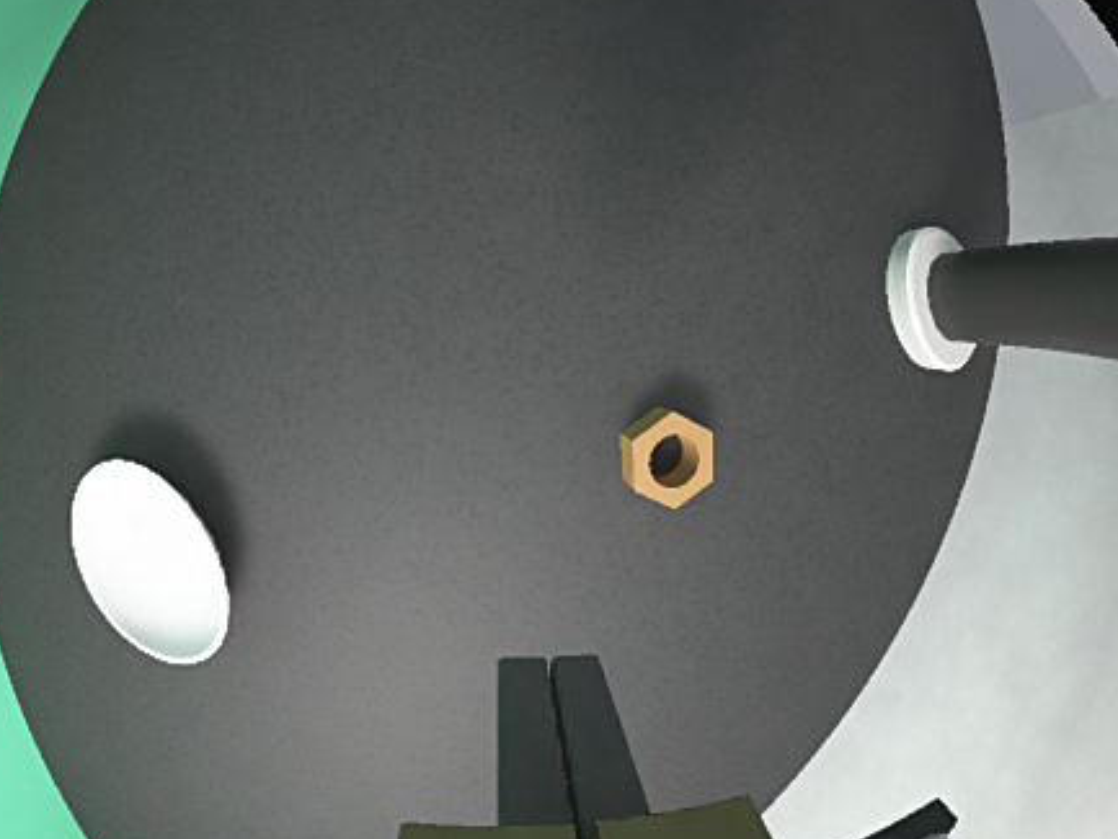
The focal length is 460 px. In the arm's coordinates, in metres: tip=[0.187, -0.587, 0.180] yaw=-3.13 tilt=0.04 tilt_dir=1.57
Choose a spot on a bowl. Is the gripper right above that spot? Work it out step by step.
Bowl: at (151, 561)
Spot straight below the gripper: (519, 493)
Gap right in the image ≈ -0.225 m
Gap up in the image ≈ -0.048 m
Image right, in the arm's axes = (cos(yaw), sin(yaw)) = (cos(-3.13), sin(-3.13)) = (-1.000, -0.012)
Image up, in the arm's axes = (-sin(yaw), cos(yaw)) = (0.012, -1.000)
Move = gap right * image right + gap up * image up = -0.225 * (-1.000, -0.012) + (-0.048) * (0.012, -1.000) = (0.224, 0.051) m
Goal = tip + move = (0.187, -0.587) + (0.224, 0.051) = (0.411, -0.536) m
Distance to move = sqrt(0.224^2 + 0.051^2) = 0.230 m
Lined up (within 0.02 m)? 0.230 >= 0.02, so no
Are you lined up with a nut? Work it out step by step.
Nut: at (685, 471)
Spot straight below the gripper: (519, 493)
Gap right in the image ≈ 0.078 m
Gap up in the image ≈ 0.013 m
Image right, in the arm's axes = (cos(yaw), sin(yaw)) = (cos(-3.13), sin(-3.13)) = (-1.000, -0.012)
Image up, in the arm's axes = (-sin(yaw), cos(yaw)) = (0.012, -1.000)
Move = gap right * image right + gap up * image up = 0.078 * (-1.000, -0.012) + 0.013 * (0.012, -1.000) = (-0.078, -0.014) m
Goal = tip + move = (0.187, -0.587) + (-0.078, -0.014) = (0.109, -0.601) m
Distance to move = sqrt((-0.078)^2 + (-0.014)^2) = 0.079 m
Lined up (within 0.02 m)? 0.079 >= 0.02, so no
